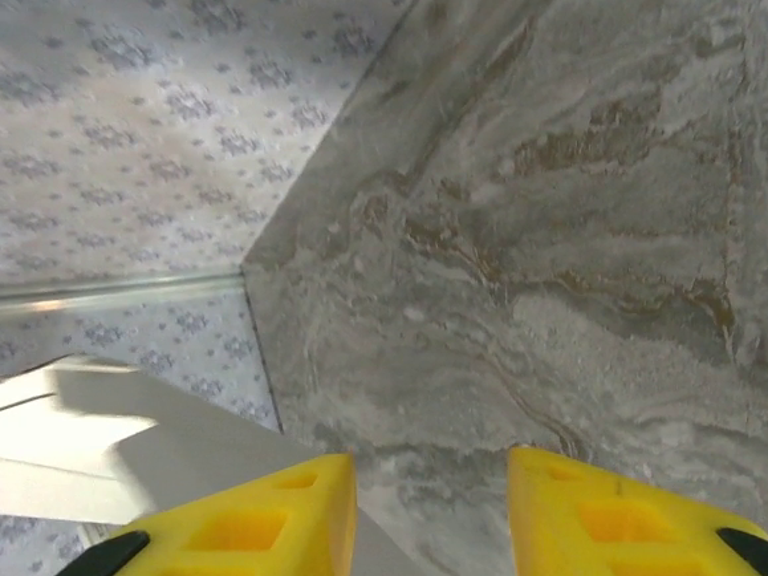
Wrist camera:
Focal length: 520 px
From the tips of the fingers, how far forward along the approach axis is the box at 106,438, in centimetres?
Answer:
8.0
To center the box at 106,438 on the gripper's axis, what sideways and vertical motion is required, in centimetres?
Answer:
left: 12.1, then down: 6.5
